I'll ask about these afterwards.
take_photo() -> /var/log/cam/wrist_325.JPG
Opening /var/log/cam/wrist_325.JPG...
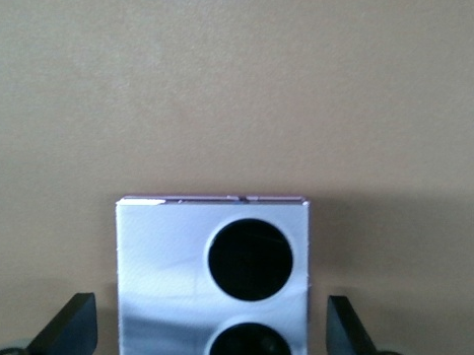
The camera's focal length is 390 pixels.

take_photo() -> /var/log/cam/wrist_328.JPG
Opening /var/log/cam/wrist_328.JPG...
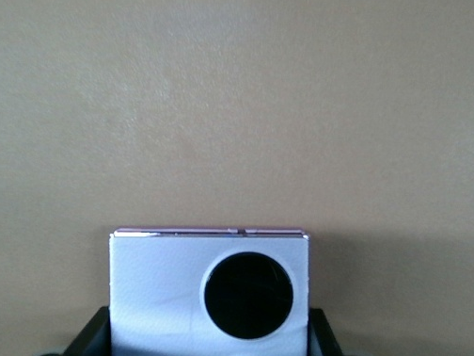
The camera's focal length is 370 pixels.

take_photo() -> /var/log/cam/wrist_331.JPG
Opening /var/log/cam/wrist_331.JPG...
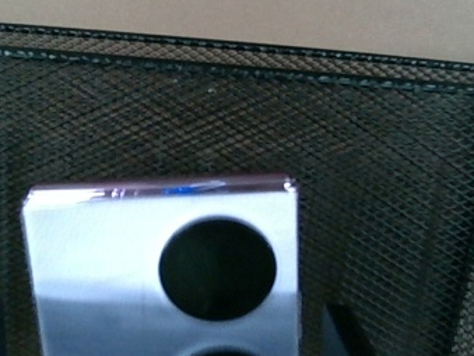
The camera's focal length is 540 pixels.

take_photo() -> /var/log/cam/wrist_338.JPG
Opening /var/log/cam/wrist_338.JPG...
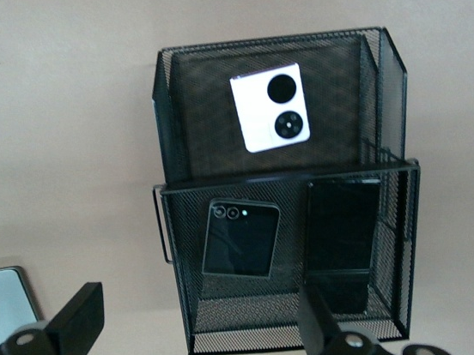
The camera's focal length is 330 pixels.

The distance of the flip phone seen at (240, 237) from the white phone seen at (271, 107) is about 174 mm.
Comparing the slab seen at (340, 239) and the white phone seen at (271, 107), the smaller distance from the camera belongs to the slab.
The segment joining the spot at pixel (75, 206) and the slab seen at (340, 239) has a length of 368 mm.
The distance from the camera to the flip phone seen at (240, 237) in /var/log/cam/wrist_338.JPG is 347 mm.
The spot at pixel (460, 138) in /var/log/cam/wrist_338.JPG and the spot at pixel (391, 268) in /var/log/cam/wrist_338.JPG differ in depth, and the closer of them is the spot at pixel (391, 268) in /var/log/cam/wrist_338.JPG.
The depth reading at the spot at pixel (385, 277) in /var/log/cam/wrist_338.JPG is 398 mm.
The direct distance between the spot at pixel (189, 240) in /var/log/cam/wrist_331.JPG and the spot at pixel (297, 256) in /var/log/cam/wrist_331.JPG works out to 27 mm.
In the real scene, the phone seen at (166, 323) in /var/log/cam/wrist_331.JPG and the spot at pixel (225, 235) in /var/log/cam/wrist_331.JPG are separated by 28 mm, point to point.
